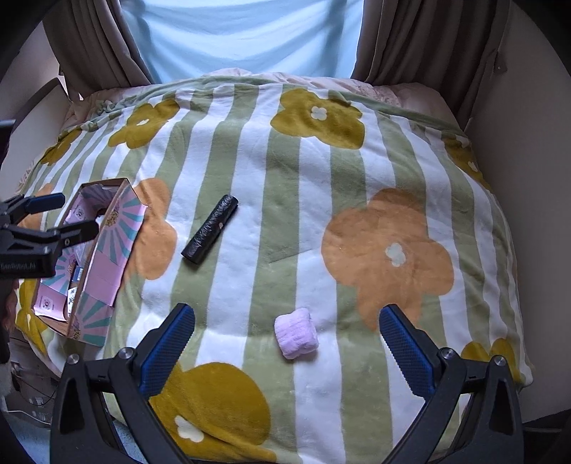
<question>What's the range from the camera to the pink folded cloth located at (x=295, y=334)?</question>
<answer>27.6 cm.</answer>
<question>What's the depth of the black roll located at (x=211, y=230) in this frame?</question>
<answer>38.4 cm.</answer>
<question>How far away from the viewer does the green-and-white striped blanket located at (x=286, y=221) sit?</question>
<answer>41.4 cm.</answer>
<question>How much distance lies between the cardboard box located at (x=107, y=250) and the green-and-white striped blanket located at (x=286, y=221), point to point?</question>
<answer>34.7 cm.</answer>
<question>Guess how far the spot at (x=136, y=247) is from the lens.</question>
<answer>37.5 cm.</answer>
<question>How much distance separates the camera from the spot at (x=251, y=221)?</question>
<answer>41.6 cm.</answer>
<question>Camera distance of the cardboard box located at (x=107, y=250)?</question>
<answer>29.9 cm.</answer>
<question>In terms of distance from the camera, does the spot at (x=188, y=255) exceed the spot at (x=296, y=174)?</question>
<answer>No.</answer>
